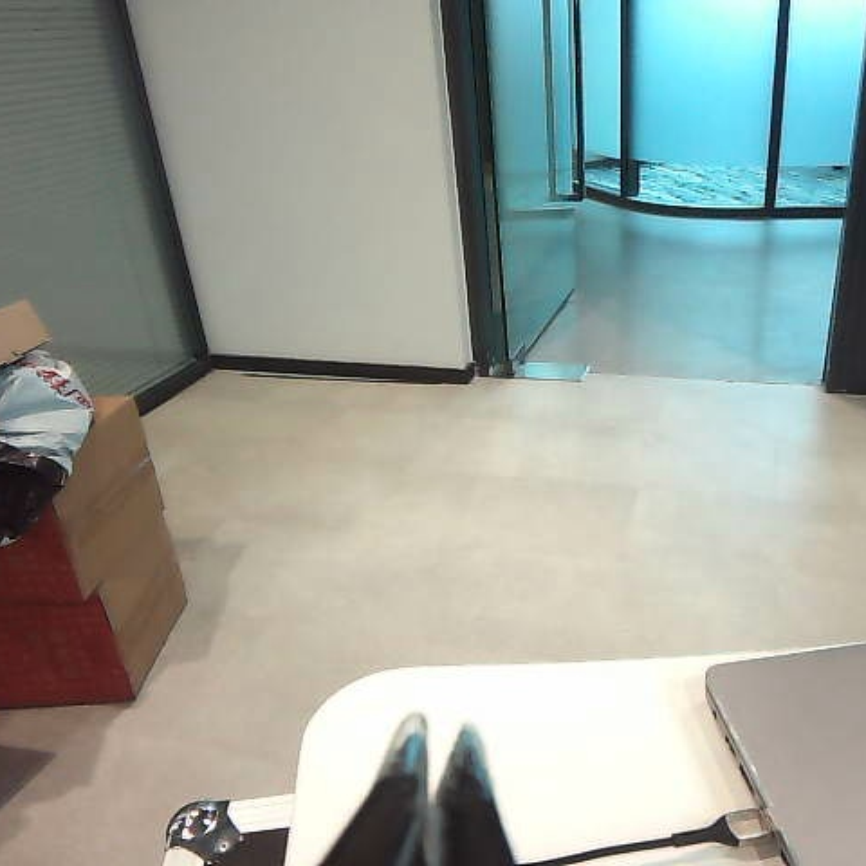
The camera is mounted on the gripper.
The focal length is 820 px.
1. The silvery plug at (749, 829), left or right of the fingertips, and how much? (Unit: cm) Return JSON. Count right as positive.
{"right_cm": 10.5}
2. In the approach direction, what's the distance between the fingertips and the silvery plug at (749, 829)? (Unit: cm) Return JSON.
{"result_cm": 15.6}
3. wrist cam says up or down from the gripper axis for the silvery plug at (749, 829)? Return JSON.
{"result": "down"}
